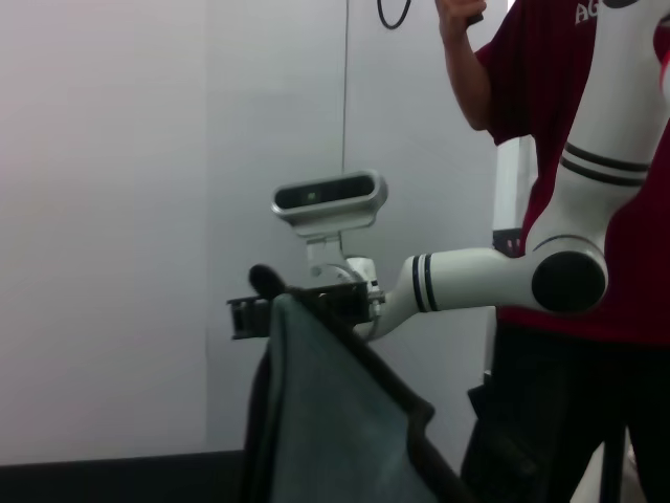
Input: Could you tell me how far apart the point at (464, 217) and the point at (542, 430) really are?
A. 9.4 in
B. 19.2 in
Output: B
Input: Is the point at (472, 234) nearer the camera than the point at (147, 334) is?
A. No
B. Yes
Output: A
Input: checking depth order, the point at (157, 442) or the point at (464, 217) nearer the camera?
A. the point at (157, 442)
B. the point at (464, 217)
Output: A
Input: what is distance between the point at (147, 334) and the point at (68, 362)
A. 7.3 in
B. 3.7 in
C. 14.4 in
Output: B
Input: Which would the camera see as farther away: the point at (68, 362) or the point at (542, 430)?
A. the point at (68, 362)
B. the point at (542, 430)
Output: B
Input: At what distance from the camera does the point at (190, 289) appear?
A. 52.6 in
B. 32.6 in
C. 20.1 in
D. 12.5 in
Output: B
